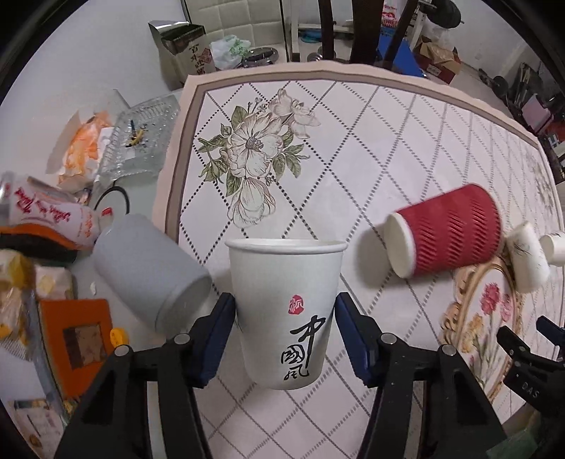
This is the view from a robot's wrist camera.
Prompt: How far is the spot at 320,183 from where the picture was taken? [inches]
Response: That's 8.7 inches.

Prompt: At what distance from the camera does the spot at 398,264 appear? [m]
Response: Looks like 0.178 meters.

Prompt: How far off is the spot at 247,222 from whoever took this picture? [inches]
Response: Around 8.7 inches.

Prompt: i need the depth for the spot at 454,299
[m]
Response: About 0.190 meters from the camera.

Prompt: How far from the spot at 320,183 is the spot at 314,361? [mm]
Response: approx 173 millimeters

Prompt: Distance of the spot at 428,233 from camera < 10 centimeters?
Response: Nope.

